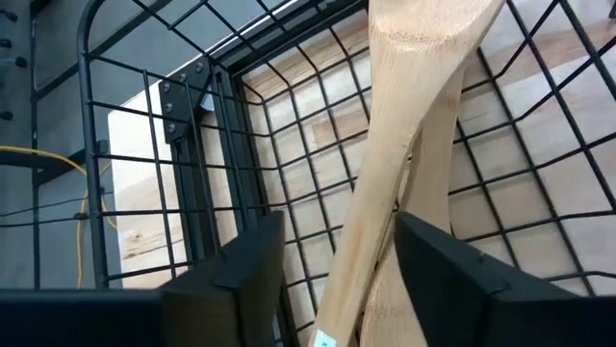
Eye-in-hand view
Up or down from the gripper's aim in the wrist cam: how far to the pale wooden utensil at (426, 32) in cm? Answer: up 6.8
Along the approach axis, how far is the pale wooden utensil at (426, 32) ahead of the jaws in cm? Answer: 4.9
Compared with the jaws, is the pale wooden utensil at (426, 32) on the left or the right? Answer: right
